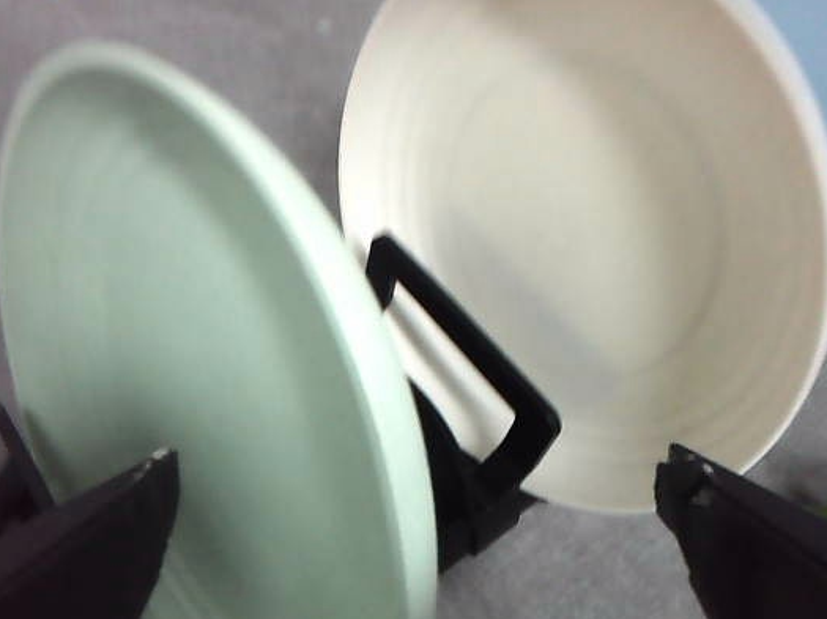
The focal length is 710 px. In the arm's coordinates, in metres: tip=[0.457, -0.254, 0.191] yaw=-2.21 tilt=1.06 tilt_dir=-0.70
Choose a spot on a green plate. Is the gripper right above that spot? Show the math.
Green plate: pixel (188, 306)
Going straight down, the gripper lands at: (415, 502)
Offset right in the image ~ -0.063 m
Offset up in the image ~ 0.071 m
Image right, in the arm's axes = (cos(yaw), sin(yaw)) = (cos(-2.21), sin(-2.21)) = (-0.597, -0.803)
Image up, in the arm's axes = (-sin(yaw), cos(yaw)) = (0.803, -0.597)
Move = offset right * image right + offset up * image up = -0.063 * (-0.597, -0.803) + 0.071 * (0.803, -0.597) = (0.095, 0.008) m
Target = tip + move = (0.457, -0.254) + (0.095, 0.008) = (0.552, -0.246) m
Distance to move = sqrt(0.095**2 + 0.008**2) = 0.095 m
Lined up (within 0.02 m)? 0.095 >= 0.02, so no
